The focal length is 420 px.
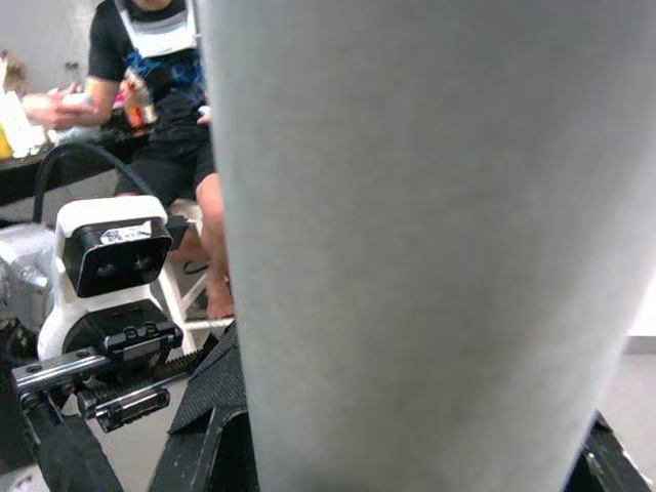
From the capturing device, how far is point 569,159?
43 mm

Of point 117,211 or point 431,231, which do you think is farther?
point 117,211

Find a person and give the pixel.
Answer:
(155, 83)

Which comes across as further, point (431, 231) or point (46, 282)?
point (46, 282)

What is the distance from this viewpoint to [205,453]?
61 millimetres

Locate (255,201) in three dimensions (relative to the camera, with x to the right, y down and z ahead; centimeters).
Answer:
(-0.9, -0.5, 5.0)

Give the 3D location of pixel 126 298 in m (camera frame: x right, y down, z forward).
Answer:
(-0.111, 0.031, 0.229)

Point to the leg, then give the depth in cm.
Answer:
(431, 247), 4.6 cm

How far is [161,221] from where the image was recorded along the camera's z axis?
0.21m

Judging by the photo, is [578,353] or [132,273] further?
[132,273]

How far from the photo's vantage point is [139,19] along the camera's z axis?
103.0cm

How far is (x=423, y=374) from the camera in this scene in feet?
0.17

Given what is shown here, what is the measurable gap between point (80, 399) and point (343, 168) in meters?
0.21

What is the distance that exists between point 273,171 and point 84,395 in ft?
0.67

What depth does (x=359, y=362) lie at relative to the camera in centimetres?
5.1

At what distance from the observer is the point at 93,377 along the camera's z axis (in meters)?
0.20

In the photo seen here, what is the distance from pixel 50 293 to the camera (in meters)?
0.23

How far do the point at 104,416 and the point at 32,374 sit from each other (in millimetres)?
38

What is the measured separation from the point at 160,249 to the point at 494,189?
0.654 feet
